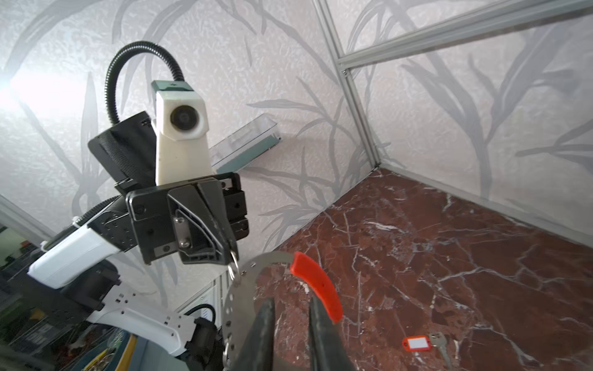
* **left/right shift for the white label near (416,344):** 9.5 in to the right.
* **forward distance from fingertips along the gripper's pointing direction to the white label near (416,344):** 6.2 in.
* **Image-frame vertical shift to point the fingers at the white label near (416,344):** Down.
